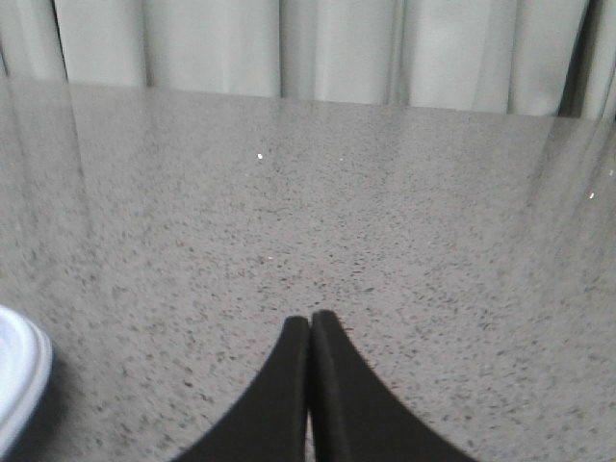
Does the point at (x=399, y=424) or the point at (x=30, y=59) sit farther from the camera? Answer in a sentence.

Checking the point at (x=399, y=424) against the point at (x=30, y=59), the farther from the camera turns out to be the point at (x=30, y=59).

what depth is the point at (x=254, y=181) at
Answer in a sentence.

Relative to the camera, the point at (x=254, y=181) sits at a depth of 372 millimeters.

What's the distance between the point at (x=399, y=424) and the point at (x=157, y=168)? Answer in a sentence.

Measured in 3D, the distance from the point at (x=399, y=424) to the point at (x=157, y=168) is 349 millimeters.

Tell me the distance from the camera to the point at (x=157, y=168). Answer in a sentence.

Looking through the camera, the point at (x=157, y=168) is about 381 millimeters away.

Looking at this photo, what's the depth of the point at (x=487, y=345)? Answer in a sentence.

The distance from the camera to the point at (x=487, y=345) is 225 millimeters.

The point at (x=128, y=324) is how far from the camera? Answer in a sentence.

The z-distance from the camera to the point at (x=128, y=324) is 223 millimeters.

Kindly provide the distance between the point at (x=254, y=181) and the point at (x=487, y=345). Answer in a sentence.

Going straight from the point at (x=254, y=181) to the point at (x=487, y=345) covers 216 millimeters.

